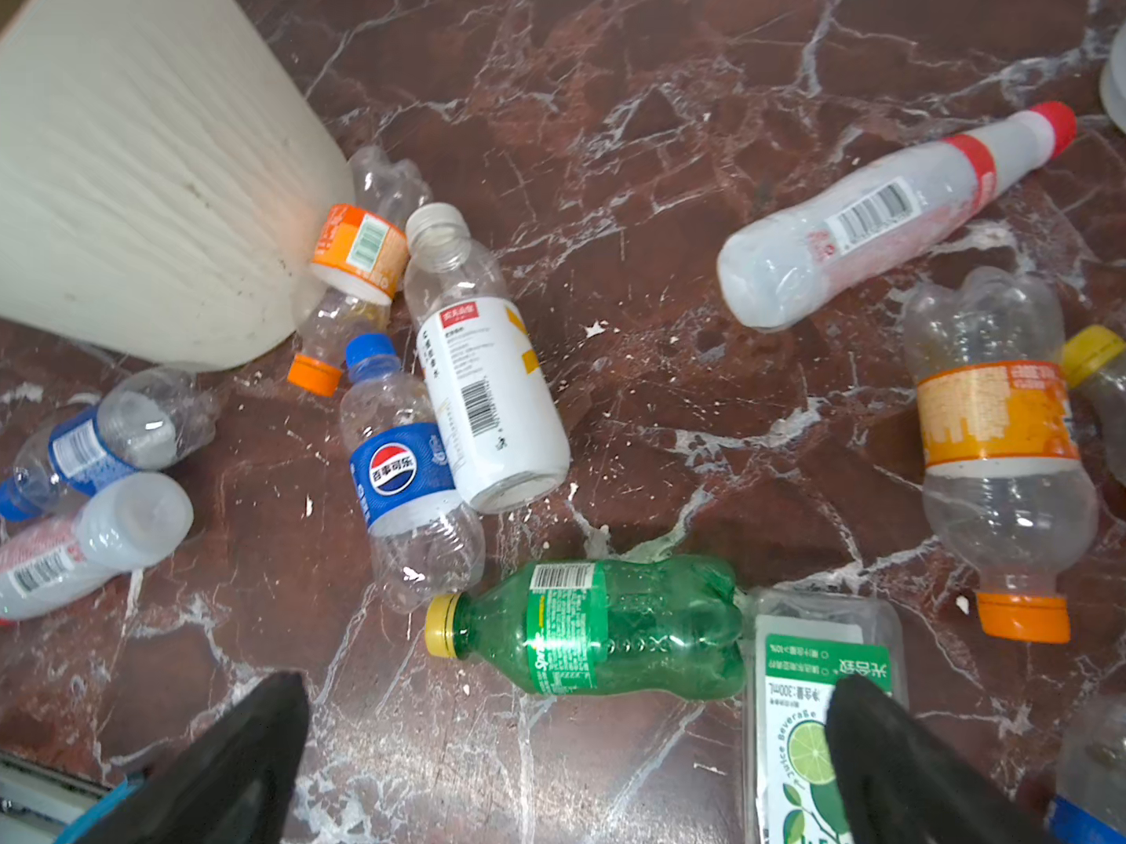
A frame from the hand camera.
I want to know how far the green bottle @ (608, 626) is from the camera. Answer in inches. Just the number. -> 9.8
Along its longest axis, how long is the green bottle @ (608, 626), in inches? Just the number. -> 6.3
